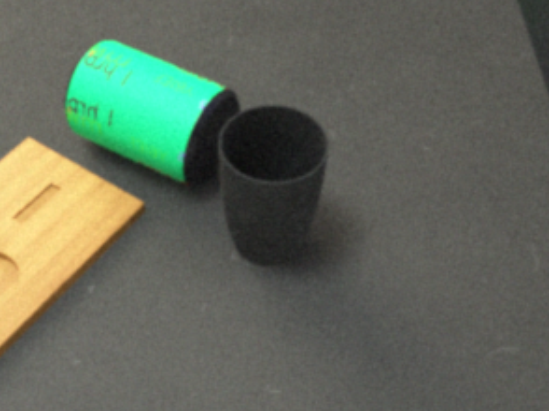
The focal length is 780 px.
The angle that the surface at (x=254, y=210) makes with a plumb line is 2 degrees.
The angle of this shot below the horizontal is 50 degrees.
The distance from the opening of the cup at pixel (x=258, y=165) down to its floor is 9.2 cm.
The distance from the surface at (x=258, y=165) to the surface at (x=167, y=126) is 6.7 cm.
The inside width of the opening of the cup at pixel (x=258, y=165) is 6.4 cm.
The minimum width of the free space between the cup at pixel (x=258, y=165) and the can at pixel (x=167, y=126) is 2.9 cm.
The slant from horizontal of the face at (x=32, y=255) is 0 degrees.
